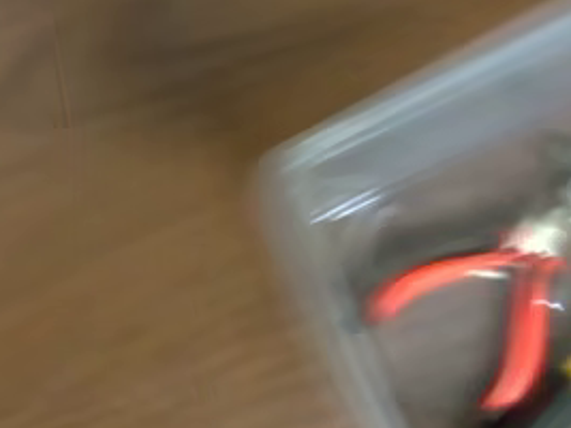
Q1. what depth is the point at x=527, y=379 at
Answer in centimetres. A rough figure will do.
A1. Somewhere near 33 centimetres.

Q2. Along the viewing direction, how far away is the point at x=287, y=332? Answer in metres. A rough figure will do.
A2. About 0.36 metres.

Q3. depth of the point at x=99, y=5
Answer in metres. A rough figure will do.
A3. Close to 0.41 metres.

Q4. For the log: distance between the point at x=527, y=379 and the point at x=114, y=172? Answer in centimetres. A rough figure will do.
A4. approx 24 centimetres

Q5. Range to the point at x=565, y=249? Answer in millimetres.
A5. It's about 354 millimetres away.

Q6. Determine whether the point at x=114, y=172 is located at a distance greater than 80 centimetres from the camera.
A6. nope

